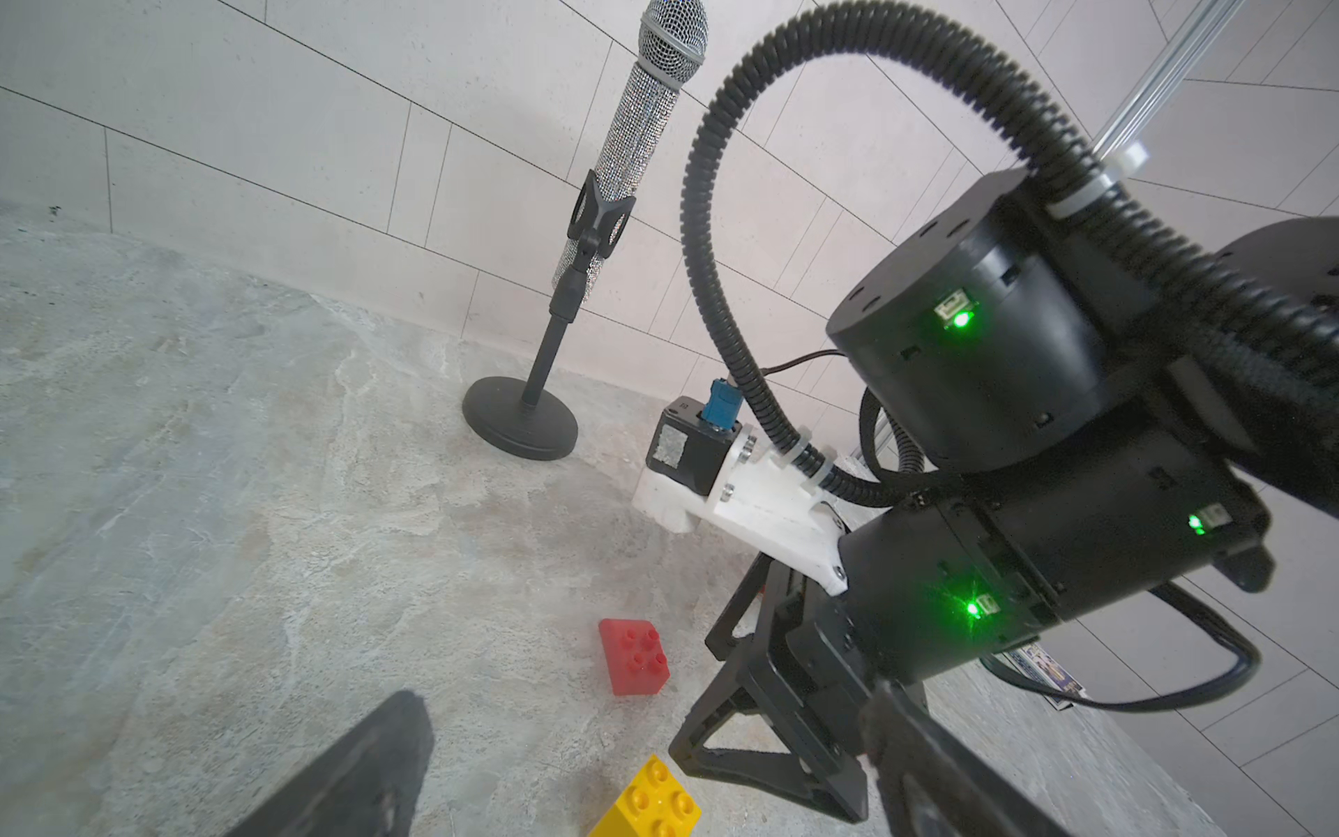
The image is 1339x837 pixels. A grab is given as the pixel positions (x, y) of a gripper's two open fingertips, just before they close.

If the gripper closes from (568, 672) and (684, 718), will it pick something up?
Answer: No

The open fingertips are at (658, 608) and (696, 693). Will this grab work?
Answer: No

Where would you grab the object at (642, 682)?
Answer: [[612, 615], [653, 708]]

